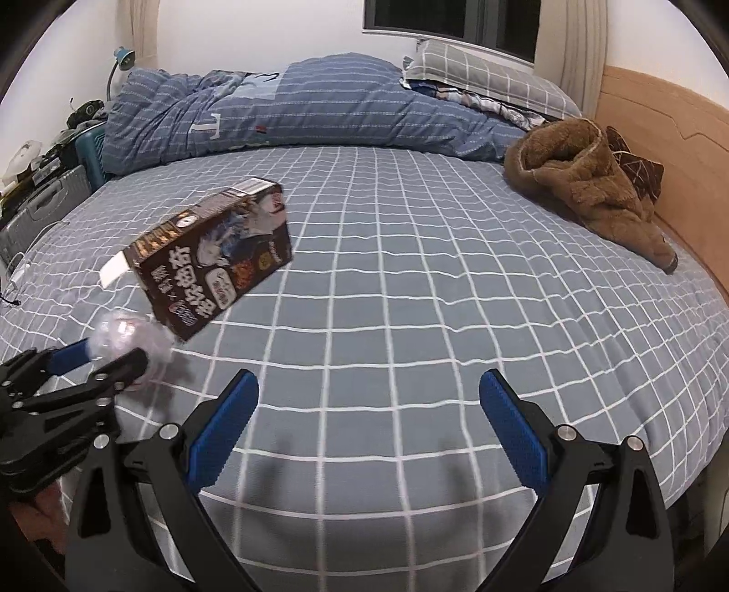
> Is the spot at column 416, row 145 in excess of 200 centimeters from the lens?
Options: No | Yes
No
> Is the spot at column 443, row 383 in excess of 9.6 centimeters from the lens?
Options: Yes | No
Yes
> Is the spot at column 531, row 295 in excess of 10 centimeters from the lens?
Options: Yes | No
Yes
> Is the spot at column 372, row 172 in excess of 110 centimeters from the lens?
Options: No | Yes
No
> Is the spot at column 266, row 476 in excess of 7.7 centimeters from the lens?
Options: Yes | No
Yes
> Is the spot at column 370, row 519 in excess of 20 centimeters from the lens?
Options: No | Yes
No
